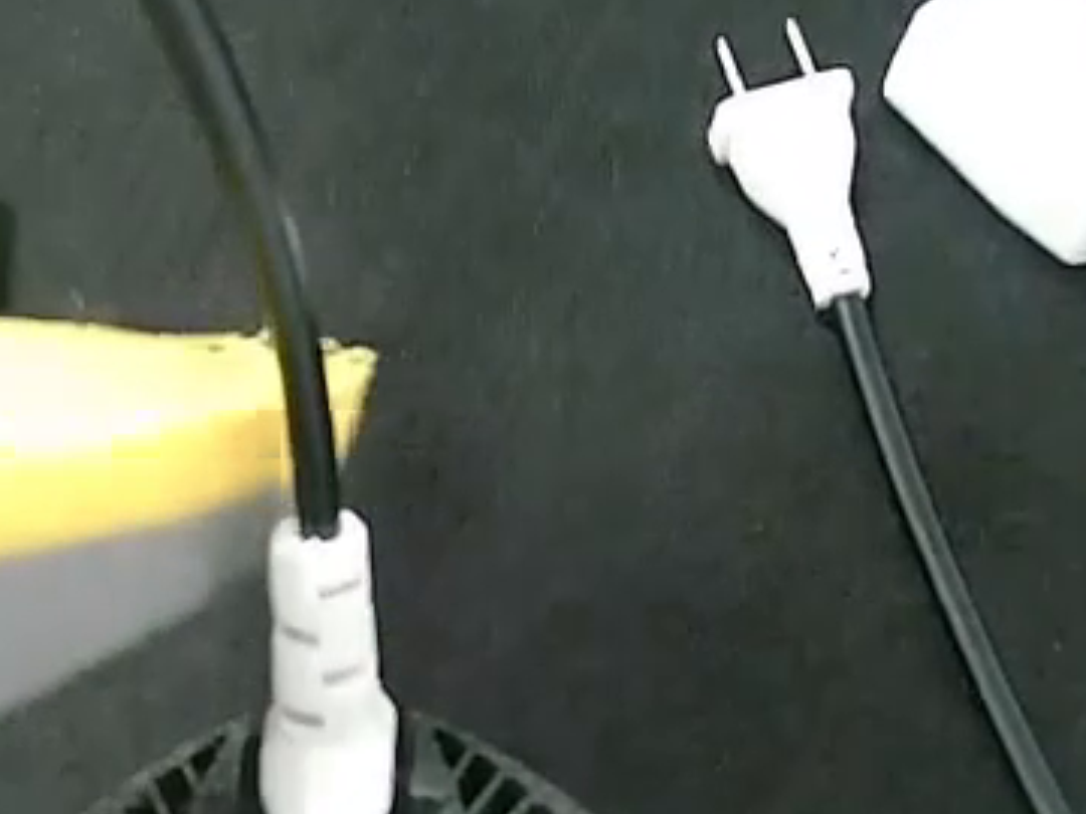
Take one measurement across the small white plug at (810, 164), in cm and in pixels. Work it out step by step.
True size ≈ 2.1 cm
Edge pixels: (733, 172), (853, 161)
Size in pixels = √((853 − 733)² + (172 − 161)²) = 121 px
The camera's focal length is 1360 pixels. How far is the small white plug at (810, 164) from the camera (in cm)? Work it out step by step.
Depth = focal length × true size / size in pixels = 1360 × 2.1 / 121 = 23.6 cm
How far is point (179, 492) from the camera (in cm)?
10.1
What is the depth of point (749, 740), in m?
0.207
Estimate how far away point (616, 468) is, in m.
0.226
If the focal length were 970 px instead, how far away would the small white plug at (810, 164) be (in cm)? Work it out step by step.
Depth = focal length × true size / size in pixels = 970 × 2.1 / 121 = 16.8 cm
